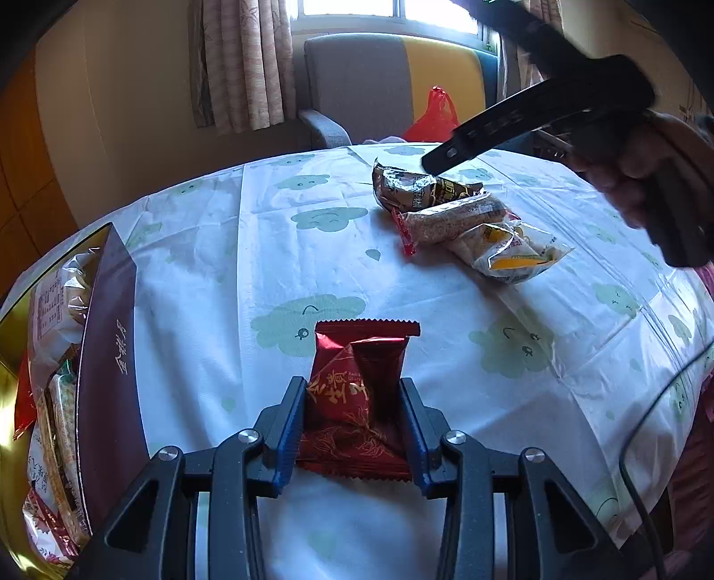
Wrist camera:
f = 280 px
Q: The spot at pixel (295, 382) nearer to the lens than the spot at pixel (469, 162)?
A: Yes
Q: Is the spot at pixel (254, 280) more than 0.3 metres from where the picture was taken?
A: No
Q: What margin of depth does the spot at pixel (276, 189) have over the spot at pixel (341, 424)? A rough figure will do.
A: by 0.19 metres
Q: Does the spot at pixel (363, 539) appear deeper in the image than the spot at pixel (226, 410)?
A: No
